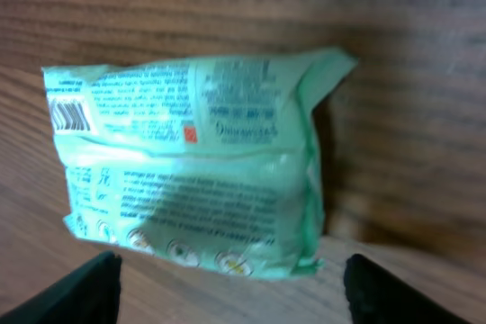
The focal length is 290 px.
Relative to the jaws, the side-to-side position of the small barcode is 0.067 m to the left.
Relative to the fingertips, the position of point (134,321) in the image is lower.
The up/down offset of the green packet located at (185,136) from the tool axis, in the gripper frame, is 0.039 m up.
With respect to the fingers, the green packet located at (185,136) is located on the left.
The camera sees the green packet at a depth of 0.094 m.
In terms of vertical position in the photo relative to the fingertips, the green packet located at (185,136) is further up.
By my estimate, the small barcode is 0.112 m from the camera.
